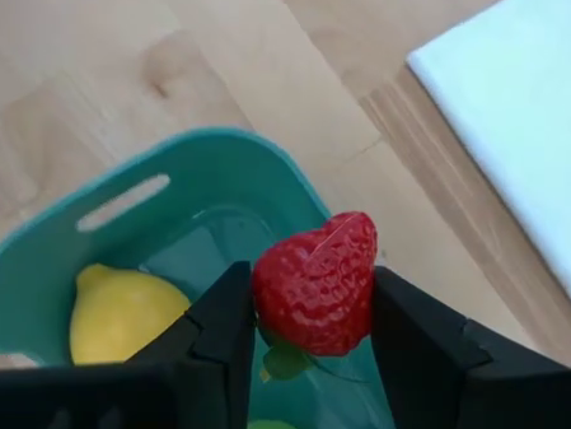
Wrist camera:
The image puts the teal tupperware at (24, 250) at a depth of 12 cm.
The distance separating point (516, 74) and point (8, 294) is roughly 22 cm.
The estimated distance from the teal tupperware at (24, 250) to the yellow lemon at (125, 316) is 4 cm.
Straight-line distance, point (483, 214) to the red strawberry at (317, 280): 12 cm.
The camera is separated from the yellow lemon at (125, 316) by 13 cm.
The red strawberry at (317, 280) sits 9 cm from the camera.
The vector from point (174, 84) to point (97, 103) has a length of 4 cm.
